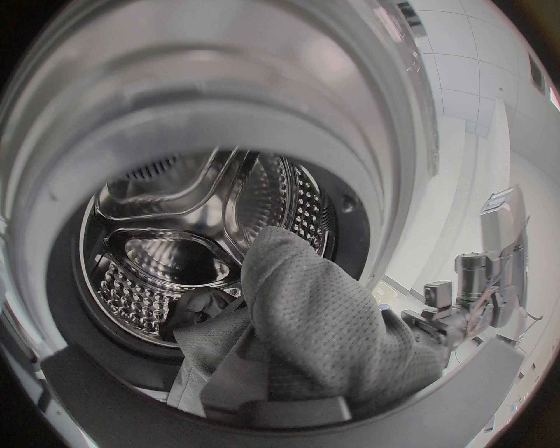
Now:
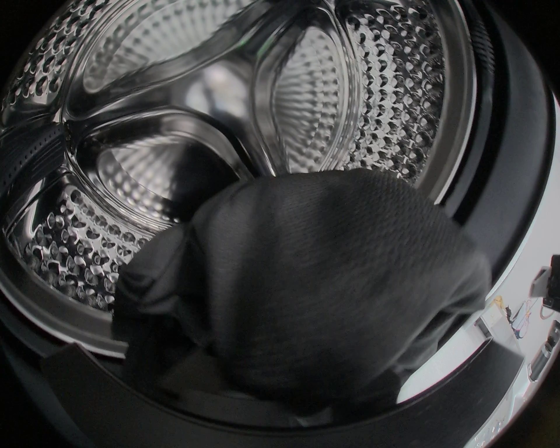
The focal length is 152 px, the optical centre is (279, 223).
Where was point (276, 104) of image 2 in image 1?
[236, 216]
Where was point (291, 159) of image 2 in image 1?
[250, 240]
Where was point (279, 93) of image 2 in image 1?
[238, 209]
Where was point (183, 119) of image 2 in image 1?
[184, 230]
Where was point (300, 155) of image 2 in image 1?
[256, 236]
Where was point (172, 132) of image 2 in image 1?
[178, 236]
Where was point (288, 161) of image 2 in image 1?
[248, 242]
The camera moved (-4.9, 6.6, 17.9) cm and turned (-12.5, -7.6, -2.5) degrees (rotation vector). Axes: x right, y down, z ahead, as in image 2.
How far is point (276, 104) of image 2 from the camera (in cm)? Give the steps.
In image 1: (236, 216)
Lens distortion: too large to triangulate
Depth by eye ≈ 17.9 cm
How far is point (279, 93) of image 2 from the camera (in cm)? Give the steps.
In image 1: (238, 209)
Lens distortion: too large to triangulate
Depth by eye ≈ 17.1 cm
